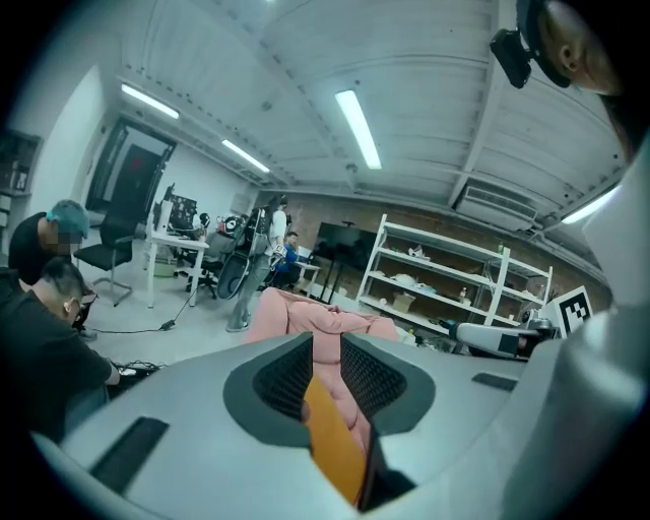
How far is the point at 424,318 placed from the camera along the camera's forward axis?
82.79 inches

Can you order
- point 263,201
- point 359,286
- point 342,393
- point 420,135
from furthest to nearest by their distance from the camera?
point 263,201
point 359,286
point 420,135
point 342,393

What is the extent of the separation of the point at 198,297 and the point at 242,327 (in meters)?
0.843

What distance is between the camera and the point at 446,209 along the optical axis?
2337 mm

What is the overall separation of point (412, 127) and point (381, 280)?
249.0 cm

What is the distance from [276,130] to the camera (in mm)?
2186

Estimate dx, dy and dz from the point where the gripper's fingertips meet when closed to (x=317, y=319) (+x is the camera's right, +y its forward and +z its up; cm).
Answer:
(-4.7, 49.6, -20.0)

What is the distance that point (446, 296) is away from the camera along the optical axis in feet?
6.968

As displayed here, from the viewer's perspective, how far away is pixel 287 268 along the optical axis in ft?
8.718

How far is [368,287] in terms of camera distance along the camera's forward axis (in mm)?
2865

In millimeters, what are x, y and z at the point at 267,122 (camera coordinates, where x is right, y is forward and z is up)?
(-1004, 1997, 2310)

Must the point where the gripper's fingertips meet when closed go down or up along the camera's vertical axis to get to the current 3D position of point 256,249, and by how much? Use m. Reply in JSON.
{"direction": "up", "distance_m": 0.134}

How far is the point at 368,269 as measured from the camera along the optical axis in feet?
7.770

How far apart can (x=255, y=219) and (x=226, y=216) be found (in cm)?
117.5

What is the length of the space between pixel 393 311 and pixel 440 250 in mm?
1434

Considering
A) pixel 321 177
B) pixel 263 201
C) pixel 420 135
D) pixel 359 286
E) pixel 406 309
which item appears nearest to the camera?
pixel 420 135

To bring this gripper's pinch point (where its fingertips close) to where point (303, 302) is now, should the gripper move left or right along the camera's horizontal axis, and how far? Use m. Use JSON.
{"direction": "left", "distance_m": 0.111}

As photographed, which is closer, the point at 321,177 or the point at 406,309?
the point at 406,309

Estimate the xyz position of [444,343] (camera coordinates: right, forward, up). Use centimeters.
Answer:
(188.4, 191.1, -137.7)

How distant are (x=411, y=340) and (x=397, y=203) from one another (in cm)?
249.2

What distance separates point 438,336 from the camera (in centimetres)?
211.0

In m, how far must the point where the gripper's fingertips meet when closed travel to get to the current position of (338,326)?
0.563

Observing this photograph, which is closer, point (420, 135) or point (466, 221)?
point (420, 135)

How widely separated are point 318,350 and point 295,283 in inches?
90.61

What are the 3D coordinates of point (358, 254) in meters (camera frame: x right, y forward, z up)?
(0.560, 2.716, 0.067)

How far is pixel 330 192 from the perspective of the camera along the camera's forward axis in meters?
3.569
